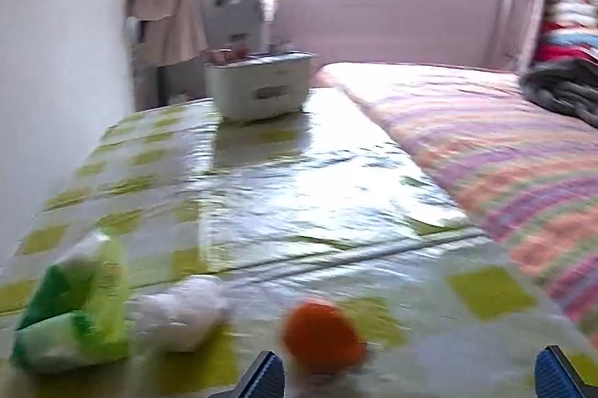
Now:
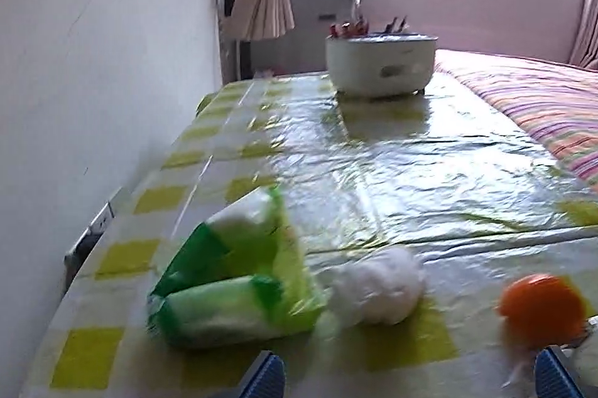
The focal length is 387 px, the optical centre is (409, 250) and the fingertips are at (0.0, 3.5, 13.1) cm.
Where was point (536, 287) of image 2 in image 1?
[307, 313]
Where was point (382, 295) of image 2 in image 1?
[162, 326]
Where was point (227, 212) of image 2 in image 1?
[72, 253]
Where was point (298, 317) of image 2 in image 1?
[108, 346]
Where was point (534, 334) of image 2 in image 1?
[306, 360]
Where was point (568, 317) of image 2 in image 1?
[340, 342]
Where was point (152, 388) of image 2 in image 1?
out of view
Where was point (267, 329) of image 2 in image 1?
[82, 357]
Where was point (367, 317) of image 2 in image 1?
[157, 347]
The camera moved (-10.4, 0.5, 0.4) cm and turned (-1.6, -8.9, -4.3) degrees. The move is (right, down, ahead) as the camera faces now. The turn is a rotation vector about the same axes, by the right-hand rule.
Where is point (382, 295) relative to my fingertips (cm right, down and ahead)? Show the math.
Match in image 1: (162, 326)
Lens distortion: too large to triangulate
Estimated depth ≈ 21.5 cm
Right of the camera = (x - centre x) × depth / focal length = (382 - 409) × 21.5 / 387 = -1.5 cm
Down from the camera = (y - centre y) × depth / focal length = (295 - 250) × 21.5 / 387 = 2.5 cm
From the fingertips = (right, down, depth) - fingertips = (-1.5, 2.5, 21.5) - (0.0, 3.5, 13.1) = (-1.5, -1.0, 8.4) cm
Between the fingers? no
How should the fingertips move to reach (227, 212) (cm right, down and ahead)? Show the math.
Match in image 1: (72, 253)
Lens distortion: too large to triangulate
Estimated depth ≈ 25.8 cm
Right of the camera ≈ -13.2 cm
Down from the camera ≈ -2.7 cm
From the fingertips = (right, down, depth) - fingertips = (-13.2, -2.7, 25.8) - (0.0, 3.5, 13.1) = (-13.2, -6.2, 12.7) cm
Between the fingers? no
